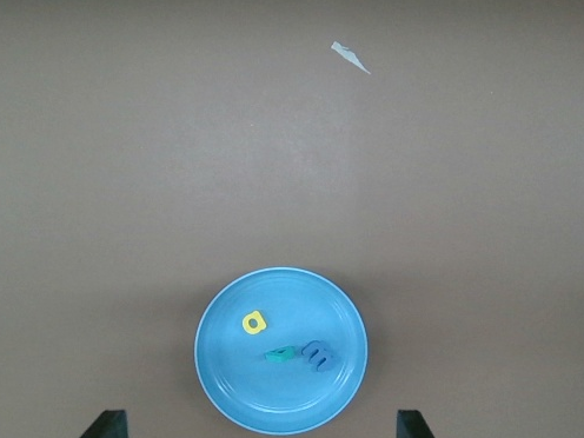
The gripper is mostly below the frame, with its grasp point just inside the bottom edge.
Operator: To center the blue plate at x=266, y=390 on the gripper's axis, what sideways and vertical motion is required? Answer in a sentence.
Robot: The in-plane displacement from the gripper axis to the blue plate at x=266, y=390 amounts to 0.021 meters left and 0.140 meters down.
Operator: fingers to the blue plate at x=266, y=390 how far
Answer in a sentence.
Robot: Right now, the blue plate at x=266, y=390 is 0.393 meters from the gripper tips.
